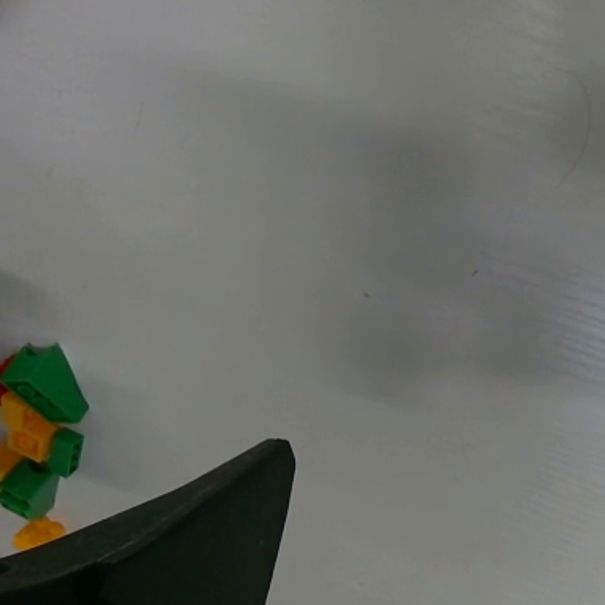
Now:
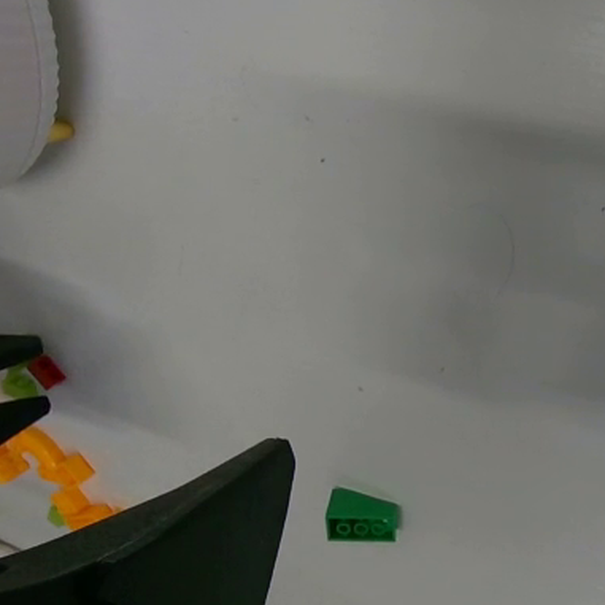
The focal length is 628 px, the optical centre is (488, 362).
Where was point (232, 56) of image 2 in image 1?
out of view
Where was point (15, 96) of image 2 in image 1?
out of view
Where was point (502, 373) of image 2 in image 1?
[548, 280]
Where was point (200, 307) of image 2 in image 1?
[159, 186]
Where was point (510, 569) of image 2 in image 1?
[516, 506]
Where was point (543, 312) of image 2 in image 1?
out of view
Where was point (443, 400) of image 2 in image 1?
[470, 311]
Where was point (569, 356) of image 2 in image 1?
out of view
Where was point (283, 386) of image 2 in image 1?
[262, 292]
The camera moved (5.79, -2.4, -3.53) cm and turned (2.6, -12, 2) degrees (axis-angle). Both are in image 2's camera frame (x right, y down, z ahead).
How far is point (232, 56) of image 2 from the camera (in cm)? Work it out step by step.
Match in image 1: out of view, so can't triangulate
Estimated depth ~ 21.7 cm
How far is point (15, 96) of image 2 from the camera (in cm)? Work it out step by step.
Match in image 1: out of view, so can't triangulate
Estimated depth ~ 21.4 cm
